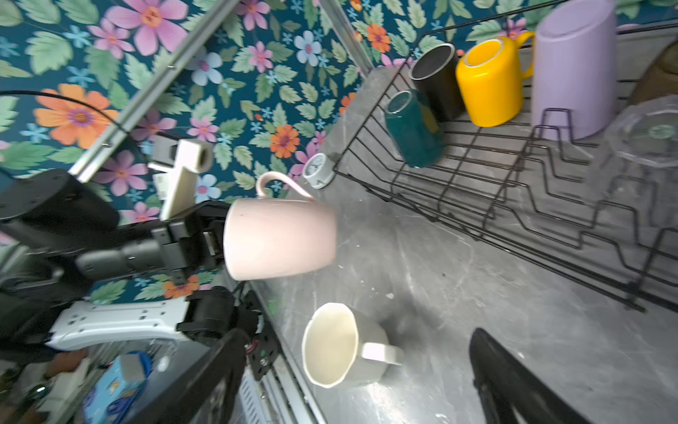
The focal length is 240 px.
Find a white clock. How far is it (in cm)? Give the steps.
Position in the image: (319, 174)
Endpoints: (308, 181), (330, 159)
Apparent size = √((330 - 308)² + (181 - 159)²) = 31 px
Actual size ≈ 7.9 cm
Depth = focal length · actual size / apparent size = 240 · 7.9 / 31 = 61.2 cm
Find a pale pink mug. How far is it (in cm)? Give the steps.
Position in the image: (279, 233)
Endpoints: (224, 228), (336, 220)
Apparent size = √((336 - 224)² + (228 - 220)²) = 112 px
Actual size ≈ 10.6 cm
Depth = focal length · actual size / apparent size = 240 · 10.6 / 112 = 22.7 cm
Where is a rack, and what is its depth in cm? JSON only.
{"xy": [502, 189], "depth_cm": 33.3}
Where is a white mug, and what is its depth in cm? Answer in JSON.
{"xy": [344, 351], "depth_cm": 32.5}
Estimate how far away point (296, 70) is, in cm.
73.9
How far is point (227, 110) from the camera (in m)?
0.659
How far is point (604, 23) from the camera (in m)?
0.221
